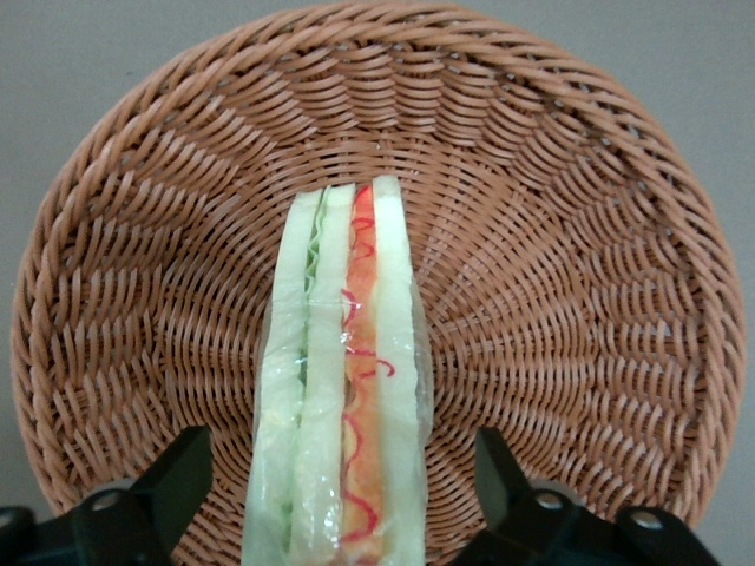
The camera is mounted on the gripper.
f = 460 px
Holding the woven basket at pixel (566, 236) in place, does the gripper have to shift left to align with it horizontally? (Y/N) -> N.
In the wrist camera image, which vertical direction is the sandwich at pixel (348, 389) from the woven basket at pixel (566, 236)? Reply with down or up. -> down
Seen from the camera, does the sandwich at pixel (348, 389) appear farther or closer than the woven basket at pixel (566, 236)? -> closer
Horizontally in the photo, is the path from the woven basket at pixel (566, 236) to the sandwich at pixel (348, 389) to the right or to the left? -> left
